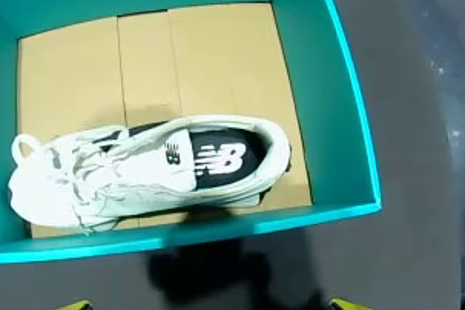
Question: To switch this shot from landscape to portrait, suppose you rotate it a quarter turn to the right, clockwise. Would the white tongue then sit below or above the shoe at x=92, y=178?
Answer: below

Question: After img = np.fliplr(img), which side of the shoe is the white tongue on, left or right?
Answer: left

